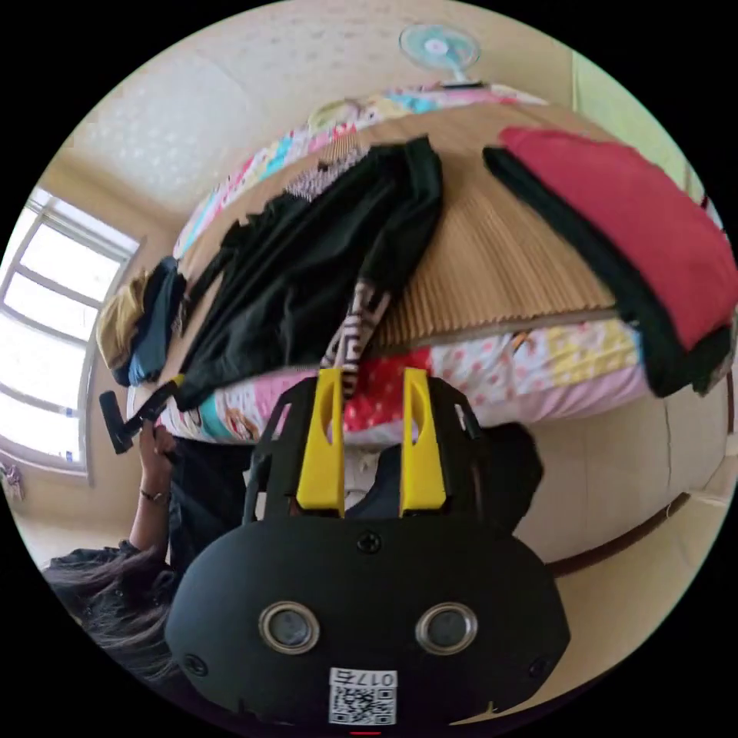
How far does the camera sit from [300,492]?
61 millimetres

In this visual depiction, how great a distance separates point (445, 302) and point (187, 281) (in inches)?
35.22

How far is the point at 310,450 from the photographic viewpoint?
0.073 meters

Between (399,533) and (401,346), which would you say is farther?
(401,346)

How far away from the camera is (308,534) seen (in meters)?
0.045

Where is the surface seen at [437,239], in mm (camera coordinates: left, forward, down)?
(-90, 239, -177)

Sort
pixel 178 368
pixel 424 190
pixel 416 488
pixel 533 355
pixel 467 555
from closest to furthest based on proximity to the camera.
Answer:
pixel 467 555 < pixel 416 488 < pixel 533 355 < pixel 424 190 < pixel 178 368

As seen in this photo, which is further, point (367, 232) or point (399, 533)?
point (367, 232)

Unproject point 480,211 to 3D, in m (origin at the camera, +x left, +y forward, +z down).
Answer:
(-0.160, 0.225, -0.233)

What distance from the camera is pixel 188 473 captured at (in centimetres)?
42.6

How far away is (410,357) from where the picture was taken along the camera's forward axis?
0.214 m

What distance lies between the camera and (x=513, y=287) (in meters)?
0.188

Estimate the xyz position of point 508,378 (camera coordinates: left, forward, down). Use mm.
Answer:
(-138, 184, 2)

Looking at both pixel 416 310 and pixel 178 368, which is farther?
pixel 178 368

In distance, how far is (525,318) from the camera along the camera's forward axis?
0.585 ft

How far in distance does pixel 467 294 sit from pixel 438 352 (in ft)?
0.238

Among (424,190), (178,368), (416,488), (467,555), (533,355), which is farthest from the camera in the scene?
(178,368)

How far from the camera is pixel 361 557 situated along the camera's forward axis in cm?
4.0

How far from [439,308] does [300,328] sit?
6.16 inches

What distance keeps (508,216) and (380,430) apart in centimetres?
32.9

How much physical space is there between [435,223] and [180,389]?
523 mm

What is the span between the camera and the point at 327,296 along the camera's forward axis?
0.799ft

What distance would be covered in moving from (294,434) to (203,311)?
575mm
